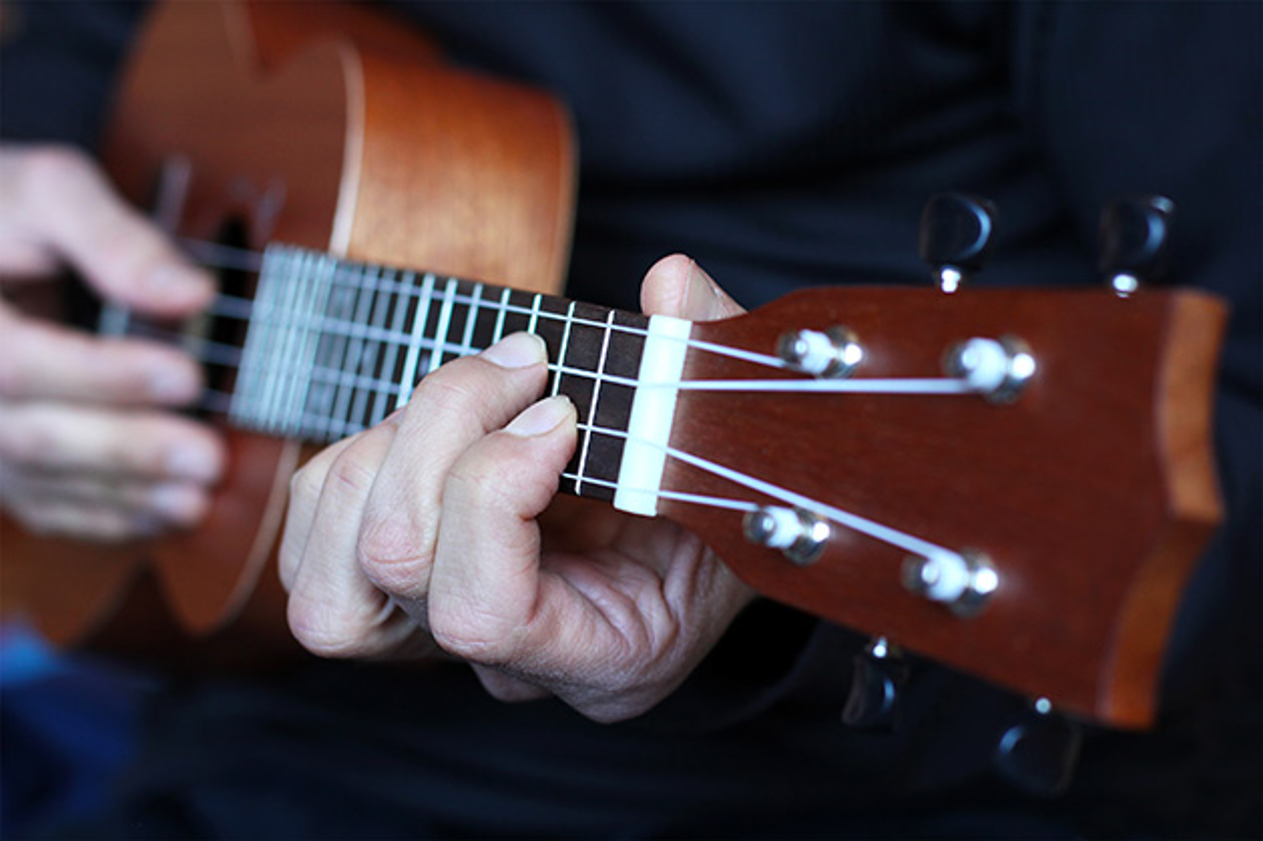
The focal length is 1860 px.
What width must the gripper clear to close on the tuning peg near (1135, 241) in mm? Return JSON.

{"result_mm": 11}

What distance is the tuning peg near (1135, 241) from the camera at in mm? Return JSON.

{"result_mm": 308}

